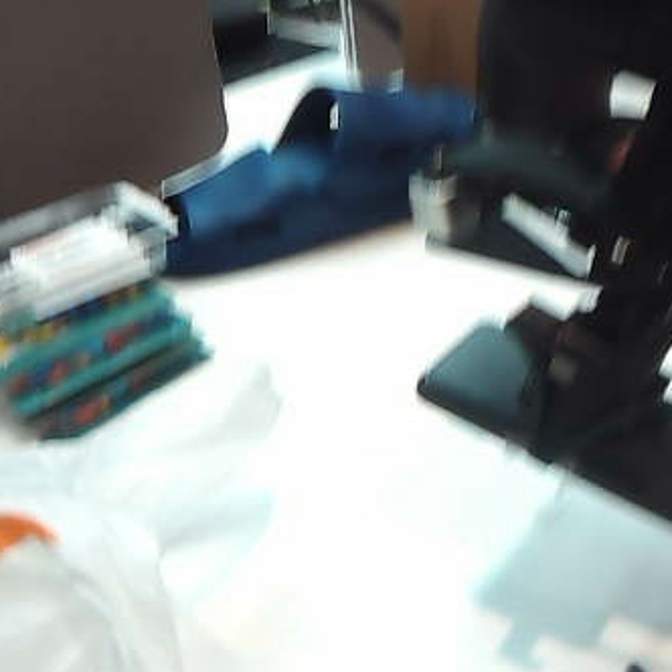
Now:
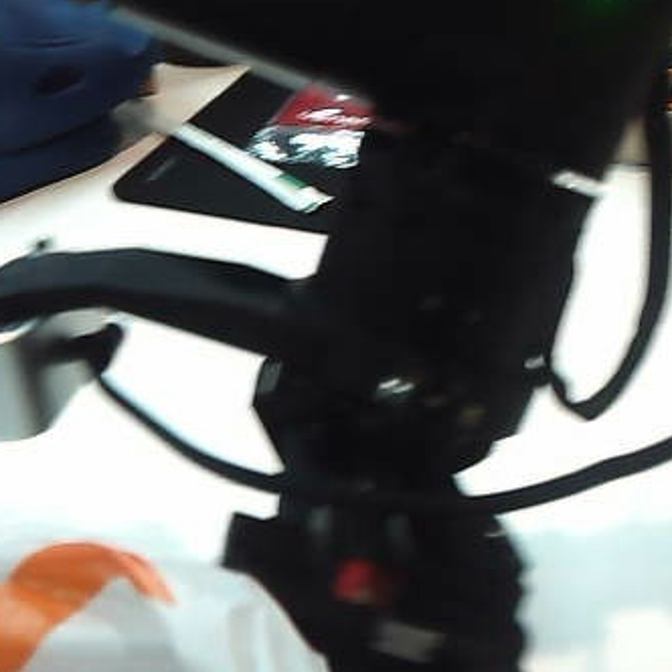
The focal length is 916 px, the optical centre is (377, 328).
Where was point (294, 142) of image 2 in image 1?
hidden
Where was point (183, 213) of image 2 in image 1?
[478, 265]
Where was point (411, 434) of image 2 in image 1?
moved
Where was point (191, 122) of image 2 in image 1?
hidden
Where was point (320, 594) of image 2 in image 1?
moved
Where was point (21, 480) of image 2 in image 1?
[326, 447]
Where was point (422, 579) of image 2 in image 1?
moved
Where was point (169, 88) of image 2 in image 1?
hidden
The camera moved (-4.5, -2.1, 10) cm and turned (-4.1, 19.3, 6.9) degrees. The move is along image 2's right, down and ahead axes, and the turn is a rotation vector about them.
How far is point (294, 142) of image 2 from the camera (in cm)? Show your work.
Match in image 1: hidden, so can't triangulate
Depth by eye ≈ 66.3 cm
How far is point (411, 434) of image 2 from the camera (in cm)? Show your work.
Match in image 1: it moved, so can't triangulate
Depth by eye ≈ 18.7 cm
